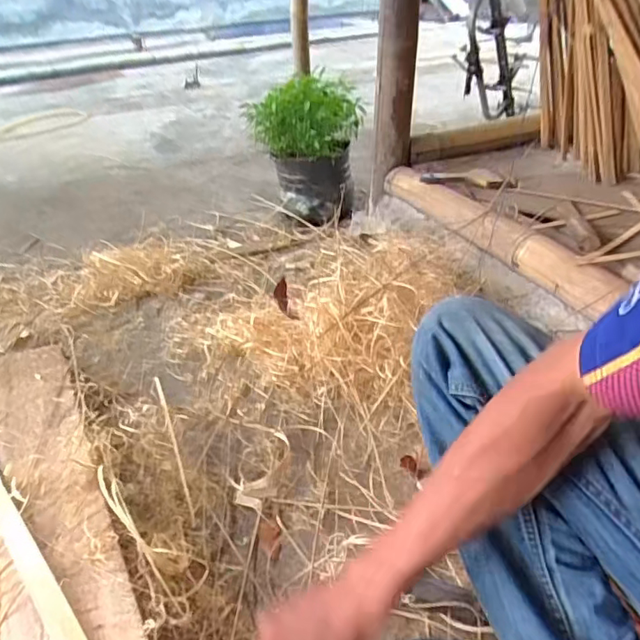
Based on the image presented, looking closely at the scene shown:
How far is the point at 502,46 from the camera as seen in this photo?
1.35 metres

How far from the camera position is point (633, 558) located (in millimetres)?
413

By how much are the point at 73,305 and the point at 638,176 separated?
4.276 ft

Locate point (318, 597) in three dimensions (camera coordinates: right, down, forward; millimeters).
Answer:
(-1, 229, 438)

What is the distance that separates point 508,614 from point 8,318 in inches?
45.05

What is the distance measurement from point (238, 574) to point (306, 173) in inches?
44.67

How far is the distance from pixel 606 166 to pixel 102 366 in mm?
1209

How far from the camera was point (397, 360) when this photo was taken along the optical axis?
862mm

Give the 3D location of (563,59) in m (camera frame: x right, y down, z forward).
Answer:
(0.568, -0.607, 1.233)

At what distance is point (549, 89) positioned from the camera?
1.34m

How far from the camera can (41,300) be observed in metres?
1.22

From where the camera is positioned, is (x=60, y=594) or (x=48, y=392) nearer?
(x=60, y=594)

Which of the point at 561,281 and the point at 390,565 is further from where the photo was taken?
the point at 561,281

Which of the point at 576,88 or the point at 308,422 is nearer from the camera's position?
the point at 308,422

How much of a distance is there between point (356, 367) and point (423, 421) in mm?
333

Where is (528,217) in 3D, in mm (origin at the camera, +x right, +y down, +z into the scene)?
(442, -218, 1121)

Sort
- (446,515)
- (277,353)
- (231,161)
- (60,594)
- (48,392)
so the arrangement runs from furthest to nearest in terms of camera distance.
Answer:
(231,161), (277,353), (48,392), (60,594), (446,515)

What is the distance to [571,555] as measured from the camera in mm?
467

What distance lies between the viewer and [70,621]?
51.5 centimetres

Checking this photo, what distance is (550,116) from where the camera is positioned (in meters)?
1.37

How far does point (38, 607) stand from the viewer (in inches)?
20.99

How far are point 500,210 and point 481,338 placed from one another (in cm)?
71.0

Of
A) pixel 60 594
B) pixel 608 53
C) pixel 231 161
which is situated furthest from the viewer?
pixel 231 161
